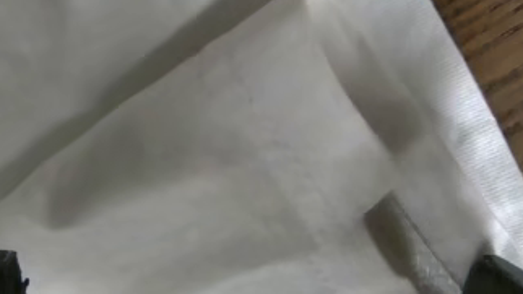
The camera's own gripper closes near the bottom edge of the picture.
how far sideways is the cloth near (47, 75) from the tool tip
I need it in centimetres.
left by 4.2
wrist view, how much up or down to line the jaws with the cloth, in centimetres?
up by 2.7
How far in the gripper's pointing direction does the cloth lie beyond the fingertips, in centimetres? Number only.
3.0
